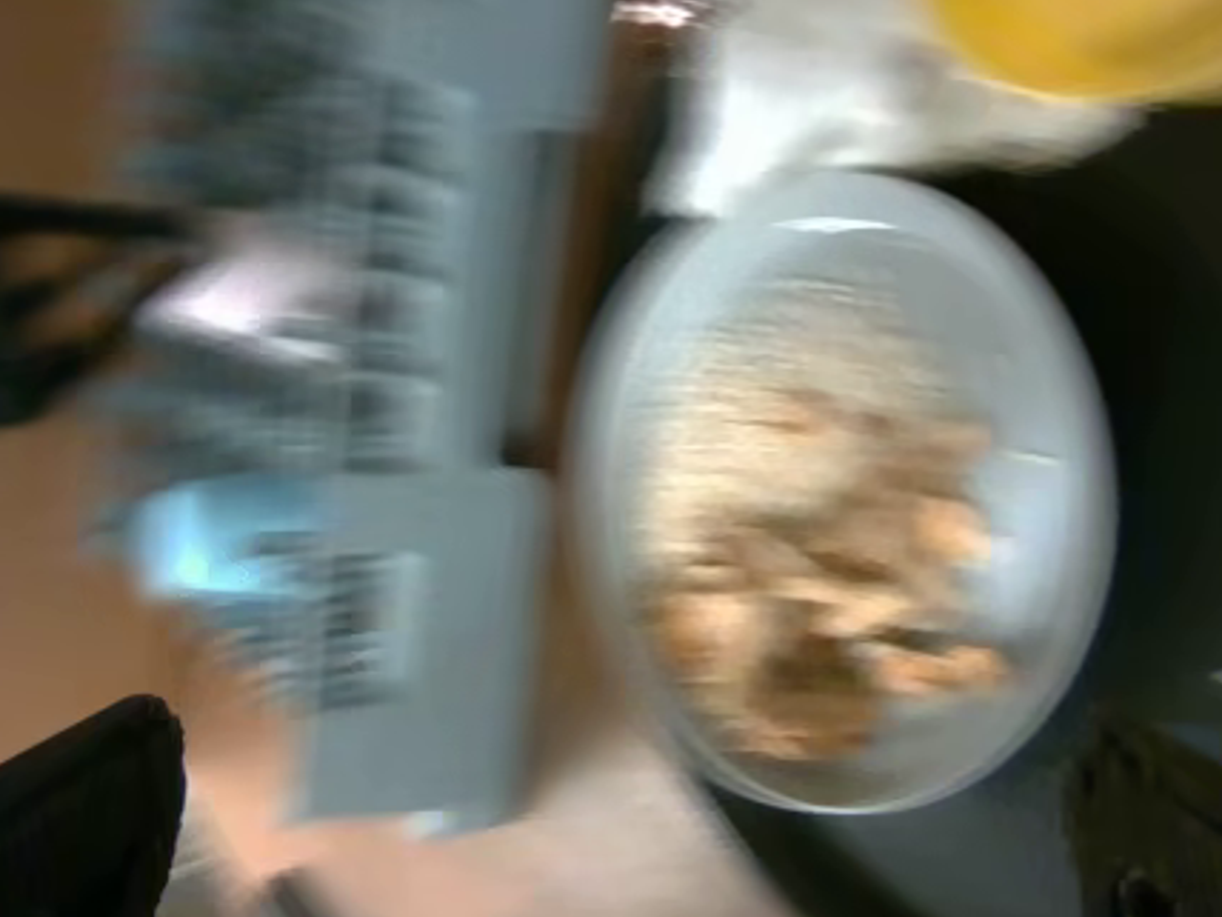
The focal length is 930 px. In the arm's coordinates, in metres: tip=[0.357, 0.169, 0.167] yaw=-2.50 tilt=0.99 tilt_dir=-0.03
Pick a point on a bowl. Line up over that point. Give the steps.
Bowl: pixel (843, 227)
Spot straight below the gripper: (1219, 623)
Gap right in the picture ≈ -0.093 m
Gap up in the picture ≈ 0.112 m
Picture right, in the arm's axes = (cos(yaw), sin(yaw)) = (cos(-2.50), sin(-2.50)) = (-0.801, -0.598)
Picture up, in the arm's axes = (-sin(yaw), cos(yaw)) = (0.598, -0.801)
Move = gap right * picture right + gap up * picture up = -0.093 * (-0.801, -0.598) + 0.112 * (0.598, -0.801) = (0.141, -0.034) m
Goal = tip + move = (0.357, 0.169) + (0.141, -0.034) = (0.498, 0.135) m
Distance to move = sqrt(0.141^2 + (-0.034)^2) = 0.145 m
Already lined up (within 0.02 m)? 0.145 >= 0.02, so no
